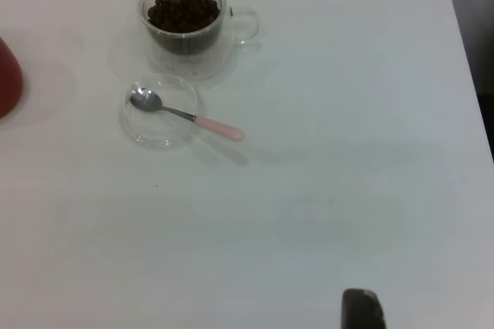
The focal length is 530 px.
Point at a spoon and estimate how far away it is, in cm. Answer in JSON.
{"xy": [145, 99], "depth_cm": 55.1}
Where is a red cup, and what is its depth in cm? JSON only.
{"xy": [14, 86], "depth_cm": 53.5}
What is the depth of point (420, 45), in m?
0.599
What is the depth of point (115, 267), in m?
0.468
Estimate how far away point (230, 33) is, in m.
0.599
